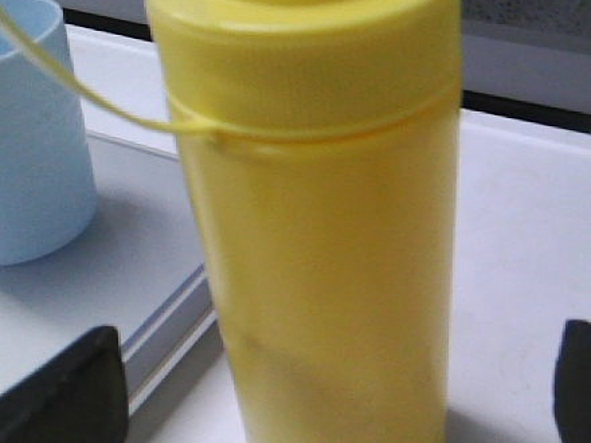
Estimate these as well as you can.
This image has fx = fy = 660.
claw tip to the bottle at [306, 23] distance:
6 centimeters
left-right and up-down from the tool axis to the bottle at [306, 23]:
left by 1 centimeter, then up by 6 centimeters
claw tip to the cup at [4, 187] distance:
16 centimeters
